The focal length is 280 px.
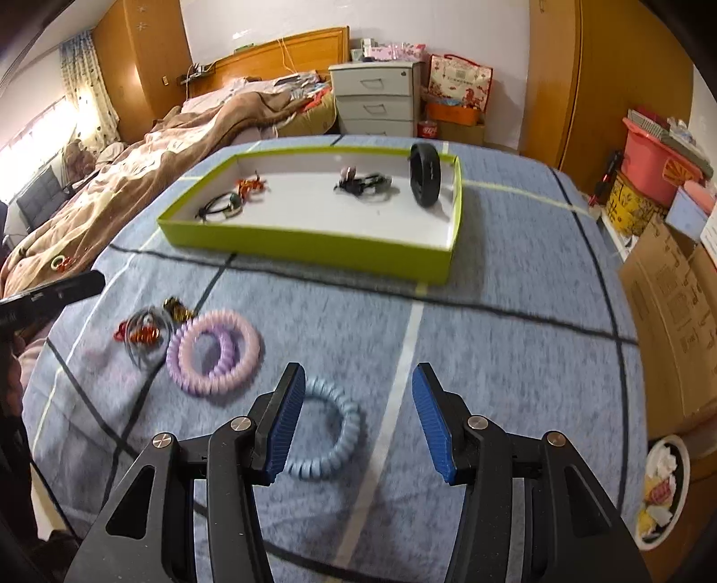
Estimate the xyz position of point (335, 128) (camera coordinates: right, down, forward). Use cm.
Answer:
(-11.1, -90.3, 123.9)

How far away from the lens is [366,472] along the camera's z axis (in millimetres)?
113

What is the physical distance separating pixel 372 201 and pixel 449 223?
0.07m

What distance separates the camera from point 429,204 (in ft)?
0.73

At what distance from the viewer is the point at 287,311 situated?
0.17m

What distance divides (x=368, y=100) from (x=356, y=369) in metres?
1.35

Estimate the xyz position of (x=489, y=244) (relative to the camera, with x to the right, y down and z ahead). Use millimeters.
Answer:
(105, -45, 198)

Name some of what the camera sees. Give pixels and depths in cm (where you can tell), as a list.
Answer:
- lime-green tray [309,249]: 18.6 cm
- black band [425,175]
- pale-blue coil tie [329,430]

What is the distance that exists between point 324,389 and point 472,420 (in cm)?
8.1

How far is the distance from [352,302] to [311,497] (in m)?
0.12

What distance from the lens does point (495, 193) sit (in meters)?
0.24

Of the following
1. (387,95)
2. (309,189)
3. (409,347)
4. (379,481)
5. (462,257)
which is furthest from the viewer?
(387,95)

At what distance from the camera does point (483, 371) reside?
0.451 feet

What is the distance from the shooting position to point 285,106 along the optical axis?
103.3 centimetres

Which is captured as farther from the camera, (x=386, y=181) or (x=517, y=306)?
(x=386, y=181)

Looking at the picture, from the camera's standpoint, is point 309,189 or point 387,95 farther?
point 387,95

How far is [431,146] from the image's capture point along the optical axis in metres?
0.20

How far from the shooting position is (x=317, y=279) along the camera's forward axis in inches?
7.45
